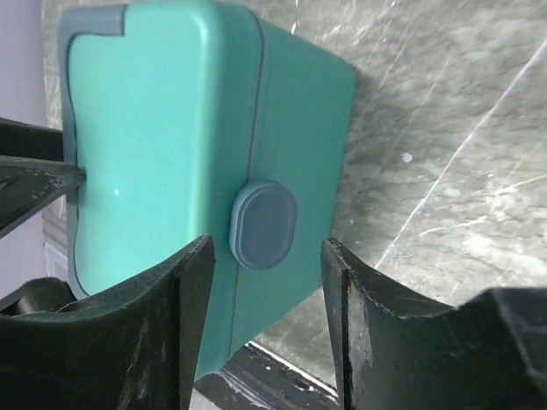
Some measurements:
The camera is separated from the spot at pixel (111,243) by 22.3 cm.
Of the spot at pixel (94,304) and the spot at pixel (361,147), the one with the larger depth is the spot at pixel (361,147).
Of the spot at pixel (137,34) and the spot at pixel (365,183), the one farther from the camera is the spot at pixel (365,183).
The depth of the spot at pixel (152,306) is 7.9 cm.
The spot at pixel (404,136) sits 25.1 cm from the camera.
